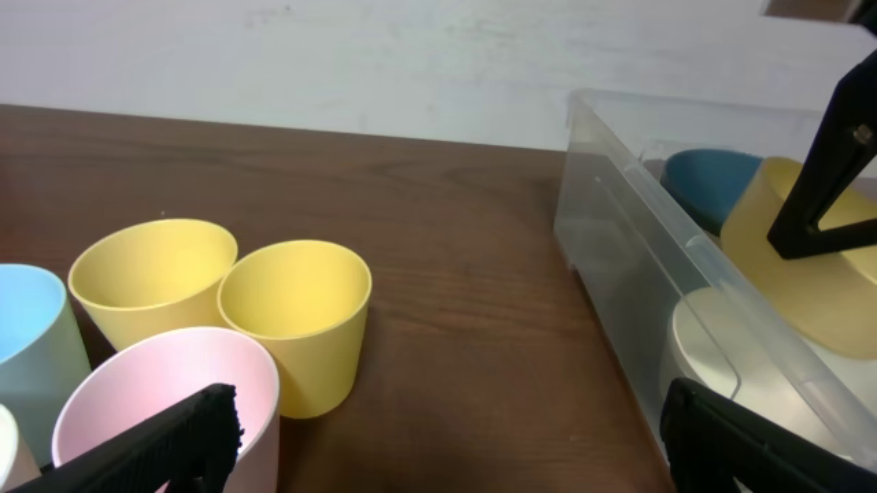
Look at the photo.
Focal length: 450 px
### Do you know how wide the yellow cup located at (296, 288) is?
63 millimetres

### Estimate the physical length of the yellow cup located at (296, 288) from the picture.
95 millimetres

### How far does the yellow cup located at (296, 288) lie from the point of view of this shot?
274 millimetres

